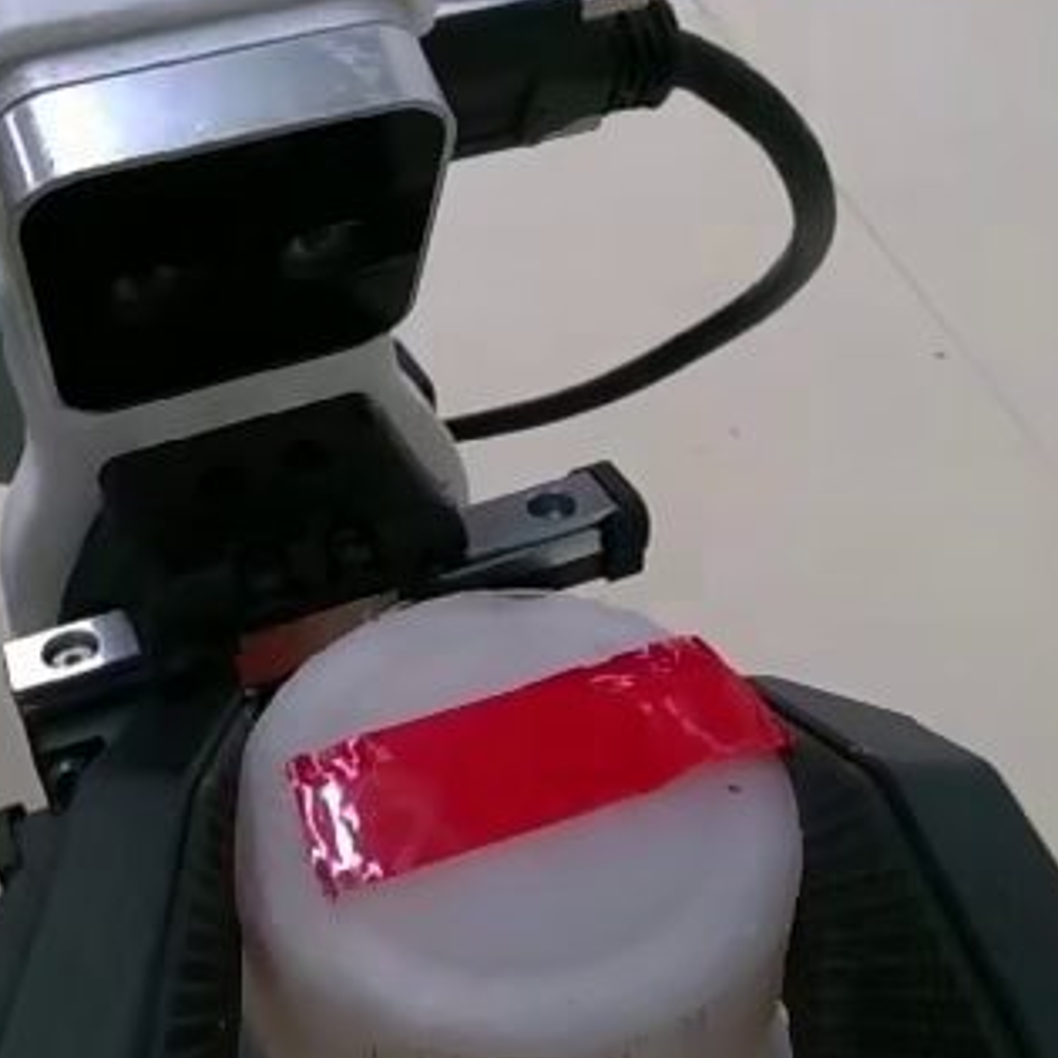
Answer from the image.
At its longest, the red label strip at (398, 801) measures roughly 3cm.
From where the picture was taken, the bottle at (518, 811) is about 8cm away.
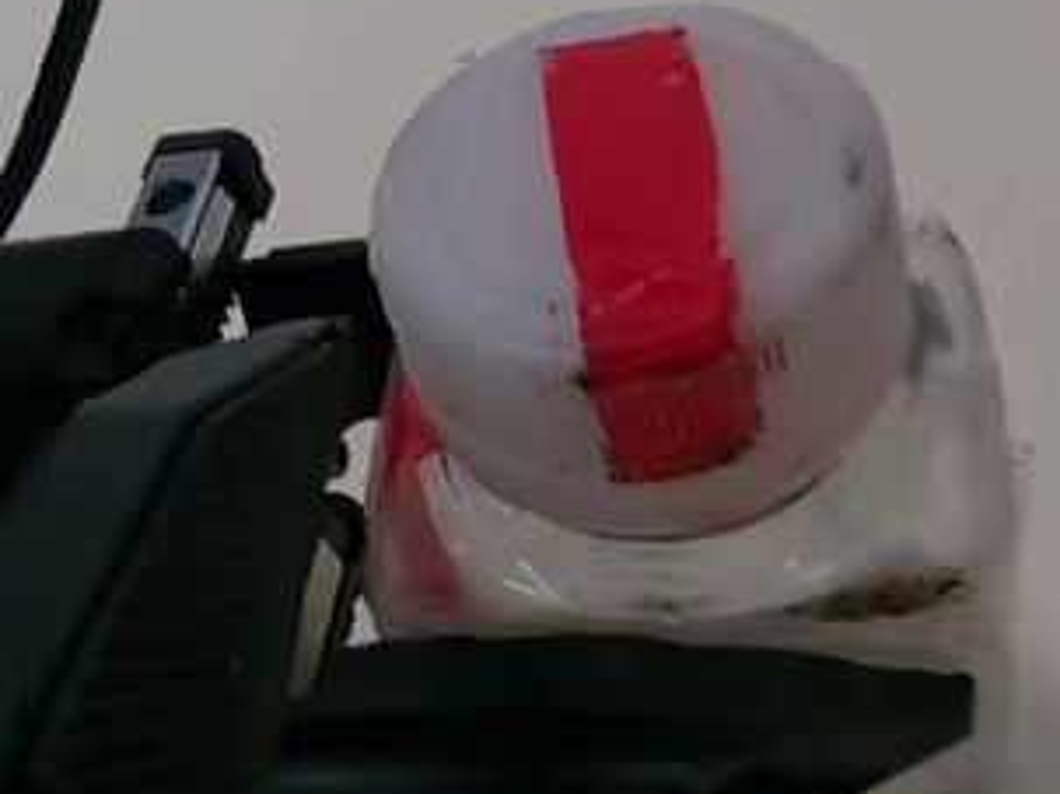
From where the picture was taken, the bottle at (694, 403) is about 9cm away.
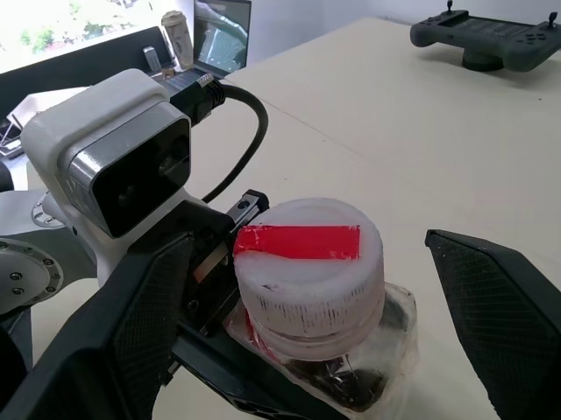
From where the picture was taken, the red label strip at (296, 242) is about 10cm away.
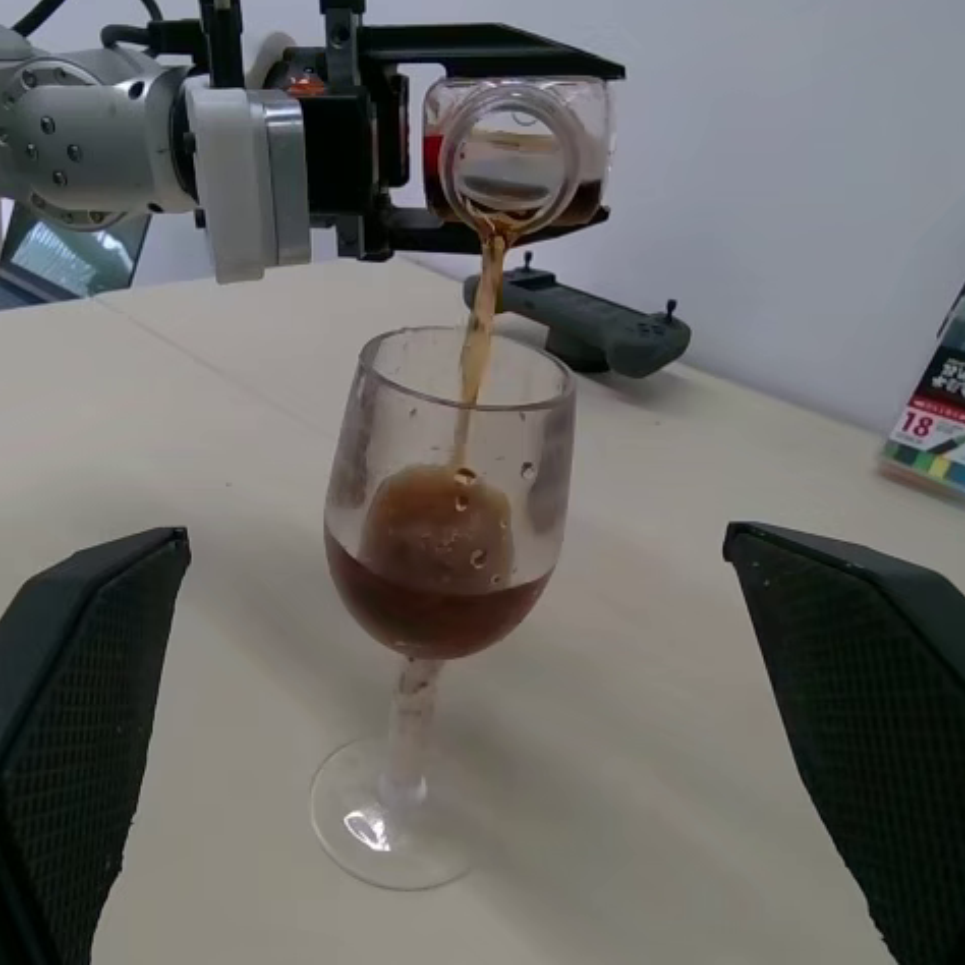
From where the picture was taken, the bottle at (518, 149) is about 24cm away.
